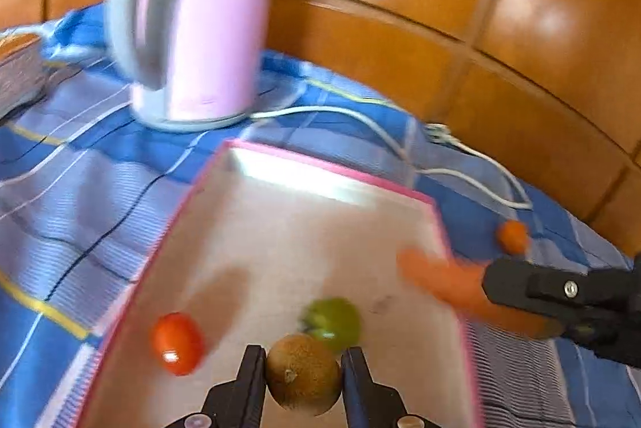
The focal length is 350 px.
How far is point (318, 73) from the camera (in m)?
0.442
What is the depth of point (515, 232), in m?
0.324
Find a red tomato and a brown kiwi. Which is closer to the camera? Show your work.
Red tomato: at (175, 344), depth ≈ 14.9 cm
Brown kiwi: at (302, 373), depth ≈ 10.3 cm
Comparison: 10.3 < 14.9
Answer: brown kiwi
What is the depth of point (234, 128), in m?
0.334
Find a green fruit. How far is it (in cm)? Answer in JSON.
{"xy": [333, 319], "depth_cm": 17.7}
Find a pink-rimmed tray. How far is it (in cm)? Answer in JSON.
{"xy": [322, 220], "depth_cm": 27.3}
